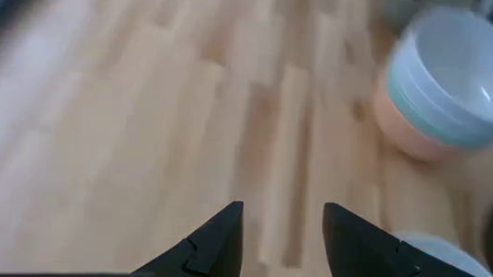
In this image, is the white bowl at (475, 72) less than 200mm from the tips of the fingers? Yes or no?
no
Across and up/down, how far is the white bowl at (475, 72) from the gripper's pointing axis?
right: 250mm, up: 40mm
